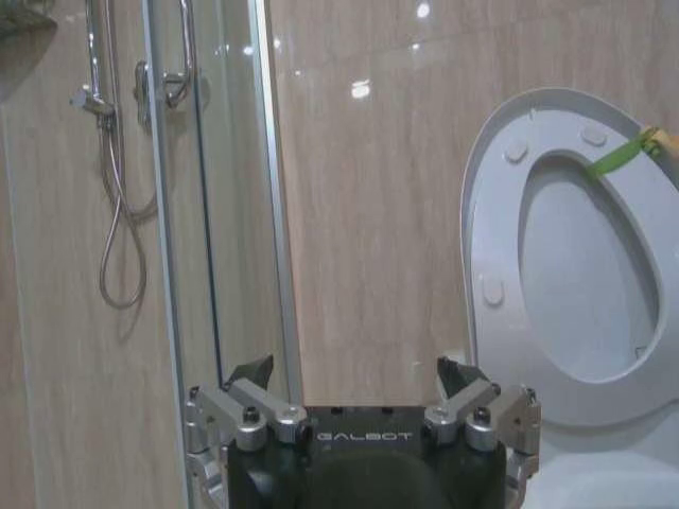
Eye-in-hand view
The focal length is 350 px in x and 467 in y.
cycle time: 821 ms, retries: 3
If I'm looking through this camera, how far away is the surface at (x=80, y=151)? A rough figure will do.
around 1076 millimeters
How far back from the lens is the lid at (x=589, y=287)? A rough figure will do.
around 601 millimeters
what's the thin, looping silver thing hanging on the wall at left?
A shower hose
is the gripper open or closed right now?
Open
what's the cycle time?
821 ms
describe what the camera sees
A robot gripper is in a beige-tiled bathroom, with a glass shower partition and shower hose on the left and a white toilet with its seat raised on the right.
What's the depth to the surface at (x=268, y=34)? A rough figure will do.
around 973 millimeters
